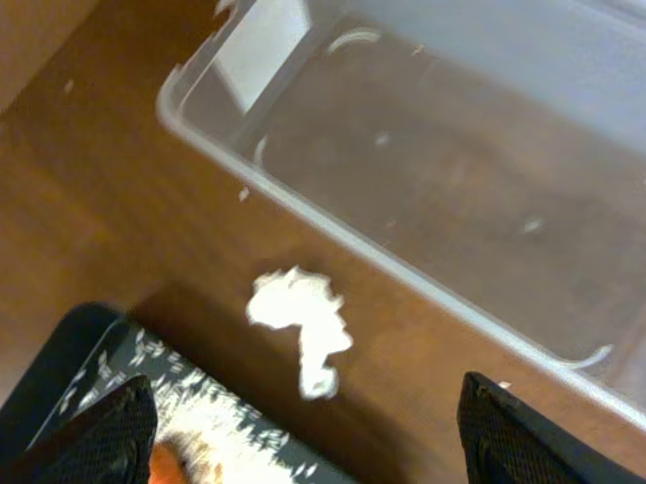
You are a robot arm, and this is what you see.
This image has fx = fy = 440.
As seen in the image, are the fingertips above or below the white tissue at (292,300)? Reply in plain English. In the image, the fingertips are below the white tissue at (292,300).
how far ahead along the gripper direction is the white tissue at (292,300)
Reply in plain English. Looking down the gripper's axis, the fingertips are behind the white tissue at (292,300) by 17.9 cm.
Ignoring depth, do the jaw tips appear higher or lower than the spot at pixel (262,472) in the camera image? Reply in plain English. The jaw tips are higher in the camera image.
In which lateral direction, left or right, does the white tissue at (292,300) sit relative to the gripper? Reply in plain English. To reach the white tissue at (292,300), the hand has to go left.
